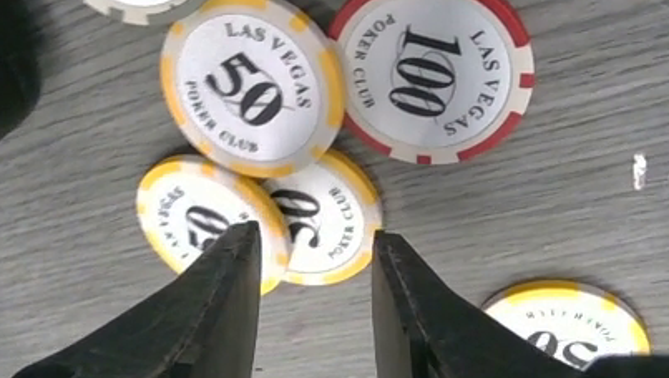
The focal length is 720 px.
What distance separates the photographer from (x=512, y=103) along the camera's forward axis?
135 millimetres

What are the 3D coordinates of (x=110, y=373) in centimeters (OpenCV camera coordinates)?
(-2.3, 1.9, 7.5)

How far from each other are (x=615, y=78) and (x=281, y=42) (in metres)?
0.062

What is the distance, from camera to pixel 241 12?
0.449 ft

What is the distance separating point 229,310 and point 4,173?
97 millimetres

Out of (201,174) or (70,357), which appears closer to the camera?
(70,357)

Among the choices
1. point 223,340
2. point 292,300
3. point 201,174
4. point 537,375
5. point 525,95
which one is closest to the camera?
point 537,375

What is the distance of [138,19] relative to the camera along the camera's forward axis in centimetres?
14.0

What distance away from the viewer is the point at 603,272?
15.5 centimetres

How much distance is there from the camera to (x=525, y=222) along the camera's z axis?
15.3 centimetres

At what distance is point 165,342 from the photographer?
86 mm

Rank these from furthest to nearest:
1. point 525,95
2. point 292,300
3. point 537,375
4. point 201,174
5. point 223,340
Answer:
point 292,300
point 201,174
point 525,95
point 223,340
point 537,375

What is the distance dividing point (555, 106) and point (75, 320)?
14.9 centimetres

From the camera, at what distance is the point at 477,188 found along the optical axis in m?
0.151

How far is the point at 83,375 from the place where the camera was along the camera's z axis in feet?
0.241

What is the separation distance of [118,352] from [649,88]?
10.2 cm

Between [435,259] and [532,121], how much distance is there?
42 millimetres

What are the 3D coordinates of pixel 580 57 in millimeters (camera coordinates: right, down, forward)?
(45, -24, 130)

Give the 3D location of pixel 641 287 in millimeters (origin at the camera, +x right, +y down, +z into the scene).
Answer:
(66, 21, 155)

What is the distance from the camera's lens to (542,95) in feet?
0.446

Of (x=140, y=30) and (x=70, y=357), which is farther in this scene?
(x=140, y=30)

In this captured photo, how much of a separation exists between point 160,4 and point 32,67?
35mm

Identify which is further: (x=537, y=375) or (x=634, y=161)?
(x=634, y=161)
